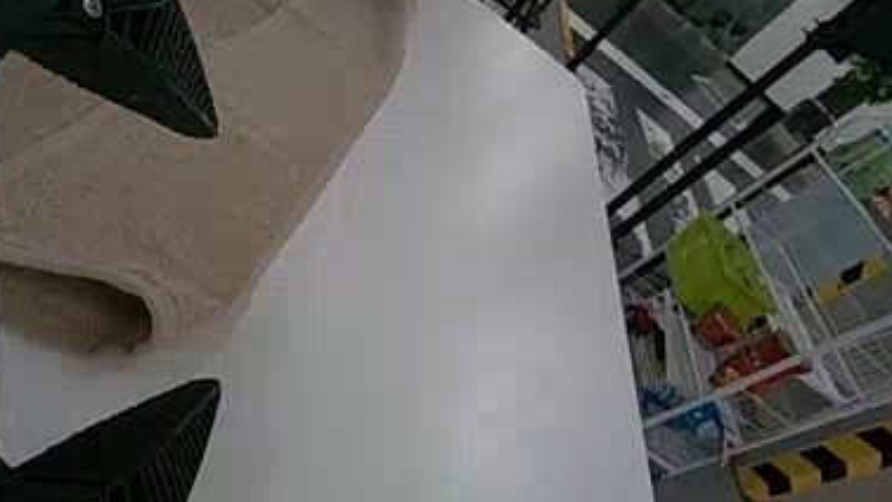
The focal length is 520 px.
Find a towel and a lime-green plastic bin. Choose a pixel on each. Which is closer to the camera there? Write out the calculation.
Towel: pixel (147, 216), depth ≈ 30.1 cm
Lime-green plastic bin: pixel (715, 273), depth ≈ 161.9 cm
Depths: 30.1 < 161.9
Closer to the camera: towel
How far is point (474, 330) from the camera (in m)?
0.408
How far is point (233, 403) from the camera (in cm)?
27.0
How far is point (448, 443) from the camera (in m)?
0.331
